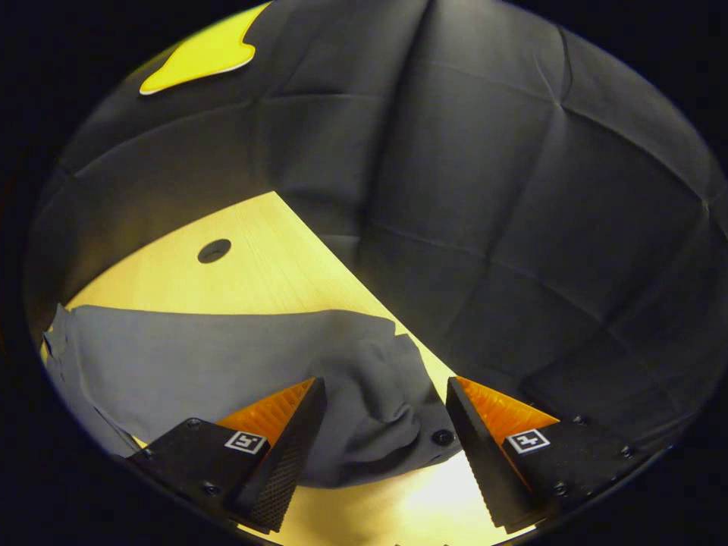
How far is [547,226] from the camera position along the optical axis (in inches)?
12.83

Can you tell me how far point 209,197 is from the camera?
33.7 centimetres

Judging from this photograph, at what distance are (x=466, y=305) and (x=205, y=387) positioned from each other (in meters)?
0.495

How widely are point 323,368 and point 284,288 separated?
121 millimetres

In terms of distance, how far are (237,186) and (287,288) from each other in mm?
250

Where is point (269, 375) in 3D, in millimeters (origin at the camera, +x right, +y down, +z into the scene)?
(-83, 99, 182)

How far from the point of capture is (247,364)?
0.187 meters

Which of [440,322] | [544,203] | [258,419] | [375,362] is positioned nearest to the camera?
[258,419]

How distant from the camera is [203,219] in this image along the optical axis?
1.177 ft

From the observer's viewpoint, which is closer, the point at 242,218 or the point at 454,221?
the point at 242,218

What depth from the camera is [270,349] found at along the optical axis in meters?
0.201

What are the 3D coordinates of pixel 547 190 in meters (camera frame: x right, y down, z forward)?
(0.299, -0.159, 0.297)

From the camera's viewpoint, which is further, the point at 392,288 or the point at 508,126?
the point at 392,288

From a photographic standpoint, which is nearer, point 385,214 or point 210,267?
point 210,267

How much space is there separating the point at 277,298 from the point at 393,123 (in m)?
0.393

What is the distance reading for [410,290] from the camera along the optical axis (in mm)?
540

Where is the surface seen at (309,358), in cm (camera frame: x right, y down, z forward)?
(-4.8, 8.4, 19.6)

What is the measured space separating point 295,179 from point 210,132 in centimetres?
20.1

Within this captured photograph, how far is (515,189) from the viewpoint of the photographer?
0.332 m

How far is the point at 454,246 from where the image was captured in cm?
45.4

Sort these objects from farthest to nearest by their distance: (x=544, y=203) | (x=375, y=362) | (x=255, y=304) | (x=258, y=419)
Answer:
(x=544, y=203)
(x=255, y=304)
(x=375, y=362)
(x=258, y=419)

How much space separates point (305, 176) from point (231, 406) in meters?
0.427

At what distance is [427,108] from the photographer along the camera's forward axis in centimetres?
31.9
